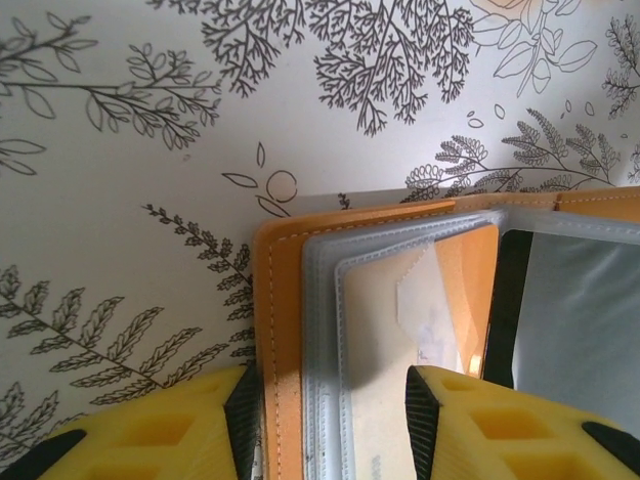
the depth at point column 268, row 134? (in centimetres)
8.5 cm.
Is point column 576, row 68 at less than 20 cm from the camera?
Yes.
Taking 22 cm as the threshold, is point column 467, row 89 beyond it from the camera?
No.
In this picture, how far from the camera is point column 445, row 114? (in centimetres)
10.7 cm.
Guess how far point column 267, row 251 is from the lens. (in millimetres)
85 mm.
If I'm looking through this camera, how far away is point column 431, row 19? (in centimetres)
9.7 cm.
